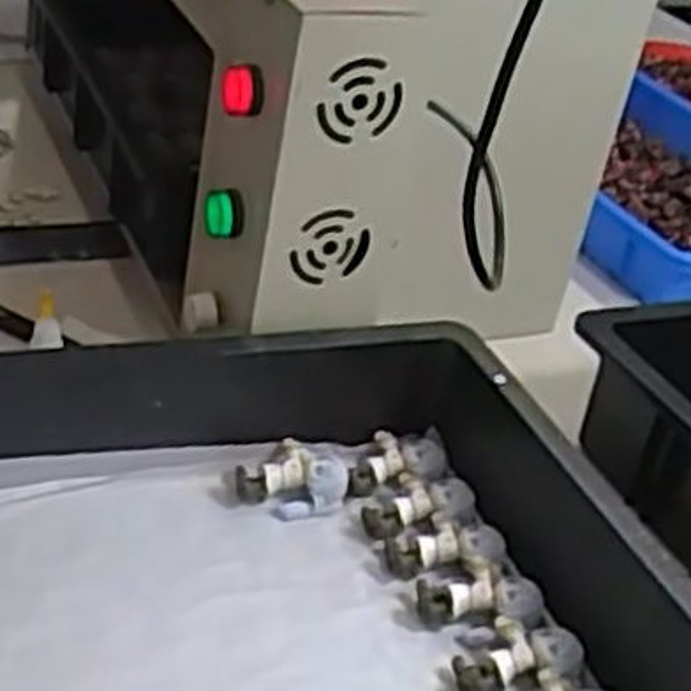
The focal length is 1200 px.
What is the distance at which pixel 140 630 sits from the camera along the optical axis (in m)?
0.59

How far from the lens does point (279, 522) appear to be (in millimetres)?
680

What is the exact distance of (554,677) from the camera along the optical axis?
1.958ft

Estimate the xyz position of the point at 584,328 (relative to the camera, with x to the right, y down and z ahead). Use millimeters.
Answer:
(149, -11, 769)

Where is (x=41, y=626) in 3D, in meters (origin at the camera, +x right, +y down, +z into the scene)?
(-0.147, 0.136, 0.578)

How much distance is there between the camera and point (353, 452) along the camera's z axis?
0.72m

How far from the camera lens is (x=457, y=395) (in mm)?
733

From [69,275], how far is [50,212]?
0.09m

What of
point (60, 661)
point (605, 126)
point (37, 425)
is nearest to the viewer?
point (60, 661)

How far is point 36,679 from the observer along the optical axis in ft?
1.82

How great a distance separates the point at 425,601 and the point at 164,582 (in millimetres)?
137

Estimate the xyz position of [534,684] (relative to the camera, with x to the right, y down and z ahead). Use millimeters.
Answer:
(91, 163, 599)

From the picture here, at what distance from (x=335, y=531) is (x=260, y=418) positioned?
7.6 centimetres

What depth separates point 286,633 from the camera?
0.61 meters

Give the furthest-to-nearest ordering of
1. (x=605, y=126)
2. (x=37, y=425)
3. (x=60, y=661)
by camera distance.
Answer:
(x=605, y=126) > (x=37, y=425) > (x=60, y=661)

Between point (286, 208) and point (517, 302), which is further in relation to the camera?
point (517, 302)

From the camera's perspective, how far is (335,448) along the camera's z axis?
0.71m

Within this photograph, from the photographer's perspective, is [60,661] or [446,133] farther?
[446,133]

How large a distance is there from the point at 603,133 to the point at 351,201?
246 millimetres

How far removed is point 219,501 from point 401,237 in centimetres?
18.5

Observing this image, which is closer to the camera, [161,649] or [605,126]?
[161,649]

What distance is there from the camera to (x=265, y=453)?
696mm

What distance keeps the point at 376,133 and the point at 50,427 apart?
0.24 meters
